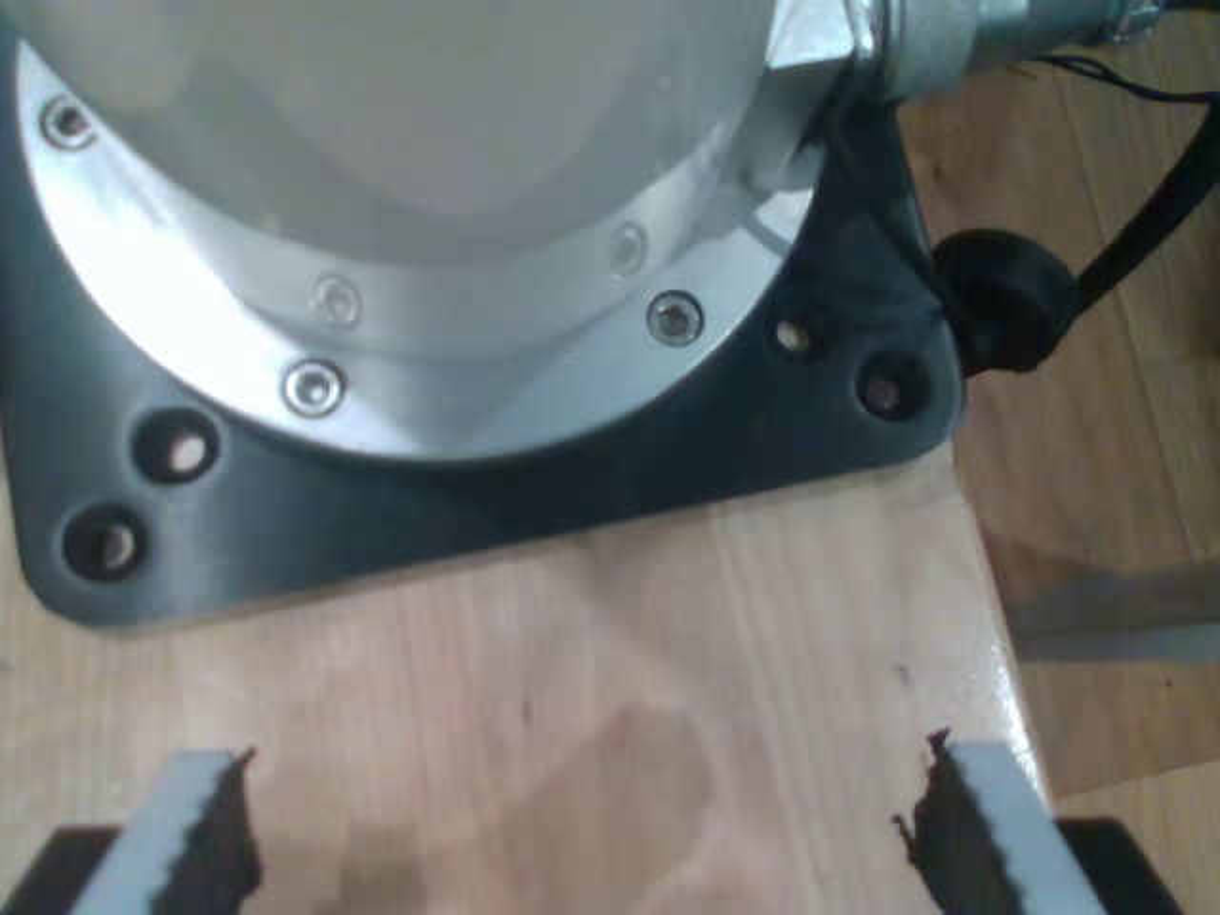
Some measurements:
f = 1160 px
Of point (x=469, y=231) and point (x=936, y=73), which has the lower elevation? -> point (x=936, y=73)
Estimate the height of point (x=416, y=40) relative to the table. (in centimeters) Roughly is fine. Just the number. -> 9
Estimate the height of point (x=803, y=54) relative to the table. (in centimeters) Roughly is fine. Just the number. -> 4
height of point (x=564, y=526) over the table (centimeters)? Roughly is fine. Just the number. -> 0
